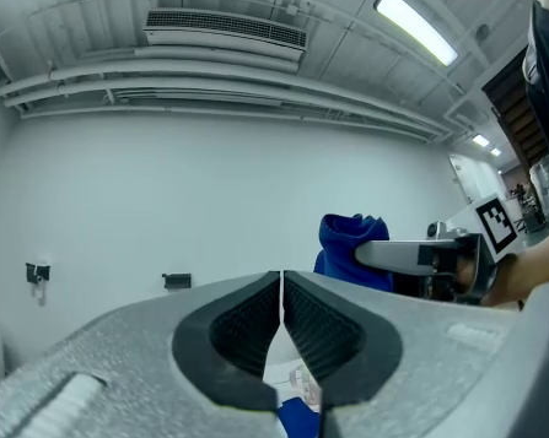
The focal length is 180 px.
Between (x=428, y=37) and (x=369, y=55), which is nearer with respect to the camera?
(x=428, y=37)

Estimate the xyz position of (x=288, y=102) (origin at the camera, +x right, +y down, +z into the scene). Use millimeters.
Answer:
(135, -1215, 1685)

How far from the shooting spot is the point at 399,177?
82.51 inches

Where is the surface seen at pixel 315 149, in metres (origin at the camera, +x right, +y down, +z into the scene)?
(0.426, -0.727, 1.811)

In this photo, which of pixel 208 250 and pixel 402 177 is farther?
pixel 402 177

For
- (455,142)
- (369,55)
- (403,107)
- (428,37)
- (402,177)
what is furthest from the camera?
(455,142)

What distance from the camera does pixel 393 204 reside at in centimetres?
191.8

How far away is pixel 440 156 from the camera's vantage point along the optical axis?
2.720m

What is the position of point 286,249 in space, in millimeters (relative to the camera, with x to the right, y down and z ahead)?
(93, 240, 1450)

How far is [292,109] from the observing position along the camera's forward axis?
1785 mm

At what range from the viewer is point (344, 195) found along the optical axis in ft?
5.730

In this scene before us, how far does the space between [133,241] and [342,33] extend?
2.454m

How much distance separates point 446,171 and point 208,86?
13.367 feet

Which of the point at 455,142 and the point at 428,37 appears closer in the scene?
the point at 428,37

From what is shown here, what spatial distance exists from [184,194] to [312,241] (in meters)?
1.076

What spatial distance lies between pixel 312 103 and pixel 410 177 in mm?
1763

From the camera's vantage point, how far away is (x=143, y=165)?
1.295 metres

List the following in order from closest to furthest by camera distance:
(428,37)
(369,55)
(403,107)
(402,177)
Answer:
1. (428,37)
2. (369,55)
3. (403,107)
4. (402,177)

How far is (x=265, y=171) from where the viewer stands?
1.585 m

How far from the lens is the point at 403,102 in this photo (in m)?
1.969

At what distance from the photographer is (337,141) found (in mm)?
1945

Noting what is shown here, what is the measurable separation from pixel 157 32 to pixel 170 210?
4.415ft

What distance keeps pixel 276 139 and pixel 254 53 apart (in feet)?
2.702
